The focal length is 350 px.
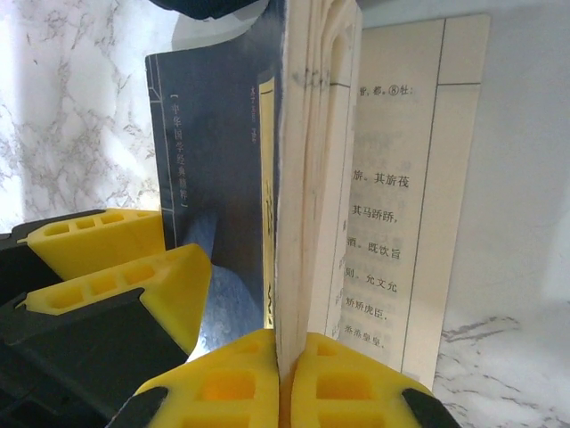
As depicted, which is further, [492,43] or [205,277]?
[205,277]

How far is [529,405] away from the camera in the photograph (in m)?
0.097

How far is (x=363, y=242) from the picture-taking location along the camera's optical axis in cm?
11.7

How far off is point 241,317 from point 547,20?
138mm

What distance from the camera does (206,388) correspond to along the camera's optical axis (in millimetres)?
69

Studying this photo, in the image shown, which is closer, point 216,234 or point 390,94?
point 390,94

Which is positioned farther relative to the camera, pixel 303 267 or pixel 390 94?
pixel 390 94

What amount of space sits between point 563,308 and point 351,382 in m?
0.059

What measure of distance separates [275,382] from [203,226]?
99 mm

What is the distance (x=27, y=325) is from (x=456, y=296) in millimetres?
126

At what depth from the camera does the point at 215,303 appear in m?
0.166

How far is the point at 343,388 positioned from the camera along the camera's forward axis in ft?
0.235

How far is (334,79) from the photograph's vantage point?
0.273 ft

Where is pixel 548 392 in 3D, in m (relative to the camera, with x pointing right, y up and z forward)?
(0.071, -0.047, 0.093)

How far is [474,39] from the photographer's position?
85 mm

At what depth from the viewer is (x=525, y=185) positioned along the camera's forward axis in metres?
0.086

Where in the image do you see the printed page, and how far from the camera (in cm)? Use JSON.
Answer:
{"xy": [401, 223], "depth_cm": 10.7}

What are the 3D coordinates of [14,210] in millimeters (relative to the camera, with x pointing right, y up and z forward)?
(-276, 6, 354)
